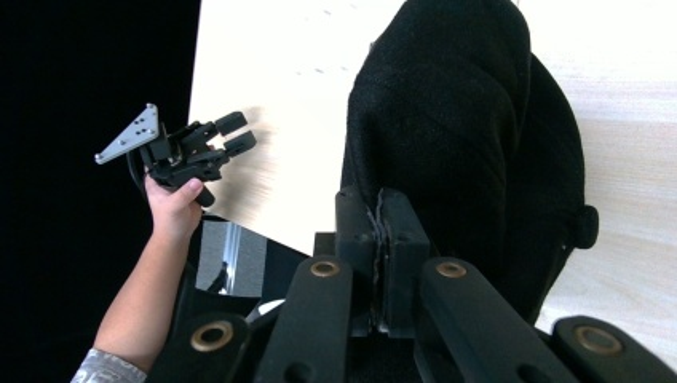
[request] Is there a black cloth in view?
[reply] yes
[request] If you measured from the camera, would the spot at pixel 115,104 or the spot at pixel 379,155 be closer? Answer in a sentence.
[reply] In the comparison between the spot at pixel 115,104 and the spot at pixel 379,155, the closer to the camera is the spot at pixel 379,155.
